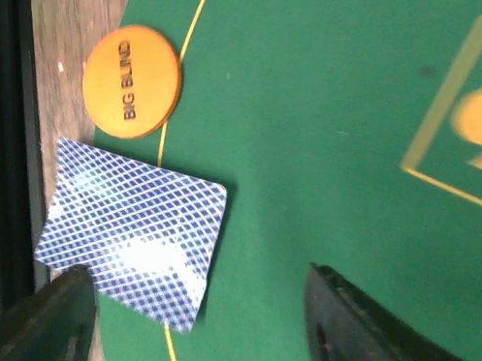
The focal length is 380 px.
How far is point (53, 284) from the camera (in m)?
0.078
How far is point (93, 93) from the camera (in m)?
0.173
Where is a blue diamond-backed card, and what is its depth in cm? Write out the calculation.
Location: (129, 219)
Opposite edges: (108, 295), (147, 164)
Size in the image = √((147 - 108)² + (295 - 164)²) = 137 px
Actual size ≈ 5.9 cm
Depth = focal length × actual size / size in the image = 380 × 5.9 / 137 = 16.4 cm
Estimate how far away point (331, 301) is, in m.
0.076
